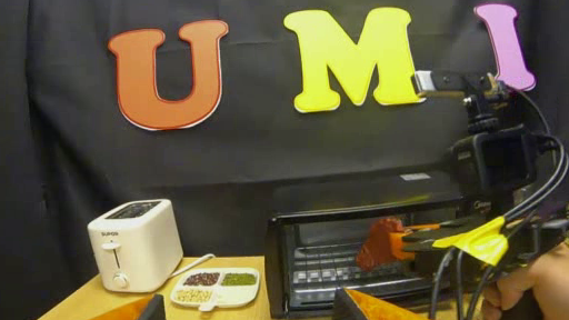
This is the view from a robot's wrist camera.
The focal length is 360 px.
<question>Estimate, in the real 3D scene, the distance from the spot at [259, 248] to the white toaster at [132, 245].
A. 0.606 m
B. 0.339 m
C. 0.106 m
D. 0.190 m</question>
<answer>B. 0.339 m</answer>
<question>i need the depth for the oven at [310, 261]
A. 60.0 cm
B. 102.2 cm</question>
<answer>A. 60.0 cm</answer>
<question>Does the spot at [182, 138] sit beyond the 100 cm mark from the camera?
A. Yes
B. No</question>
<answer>B. No</answer>
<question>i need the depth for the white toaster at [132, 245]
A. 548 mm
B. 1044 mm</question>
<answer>A. 548 mm</answer>
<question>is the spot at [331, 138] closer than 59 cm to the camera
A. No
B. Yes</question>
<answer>A. No</answer>
